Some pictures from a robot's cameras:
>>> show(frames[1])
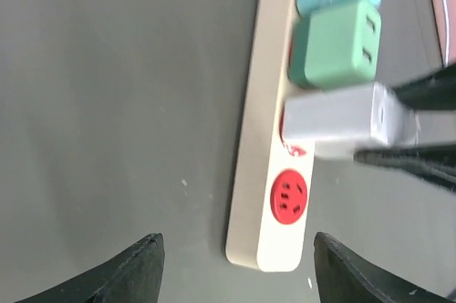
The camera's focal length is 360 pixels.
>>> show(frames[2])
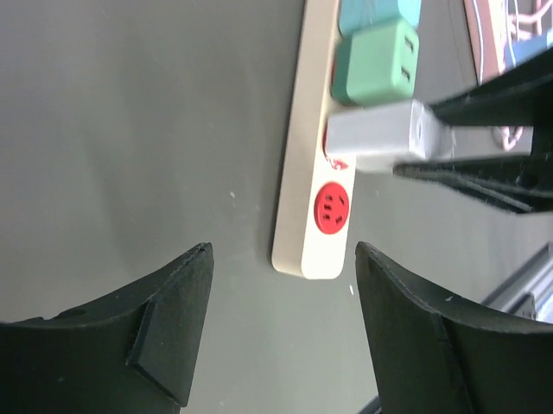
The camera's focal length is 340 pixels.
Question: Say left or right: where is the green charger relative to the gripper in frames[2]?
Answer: right

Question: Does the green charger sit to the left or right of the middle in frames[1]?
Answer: right

